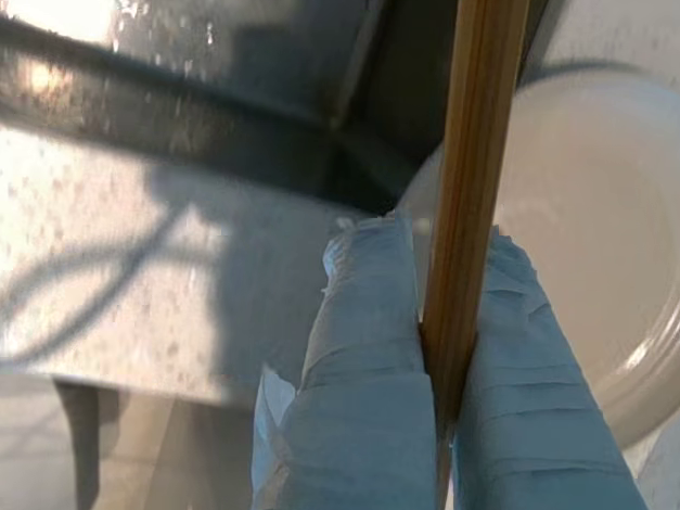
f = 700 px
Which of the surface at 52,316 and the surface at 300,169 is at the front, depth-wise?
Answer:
the surface at 52,316
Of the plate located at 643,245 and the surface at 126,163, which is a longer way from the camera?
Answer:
the plate located at 643,245
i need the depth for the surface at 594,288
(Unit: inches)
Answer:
approx. 13.4 in
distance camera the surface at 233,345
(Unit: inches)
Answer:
approx. 12.6 in
